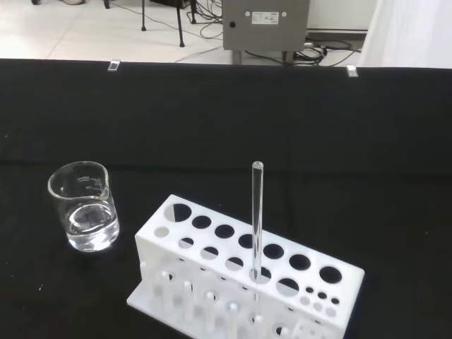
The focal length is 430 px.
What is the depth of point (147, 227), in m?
0.47
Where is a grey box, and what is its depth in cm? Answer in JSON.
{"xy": [263, 35], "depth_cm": 243.2}
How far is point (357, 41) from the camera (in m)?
2.73
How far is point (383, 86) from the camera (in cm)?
86.5
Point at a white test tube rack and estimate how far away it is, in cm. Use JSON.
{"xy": [196, 287], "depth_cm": 46.8}
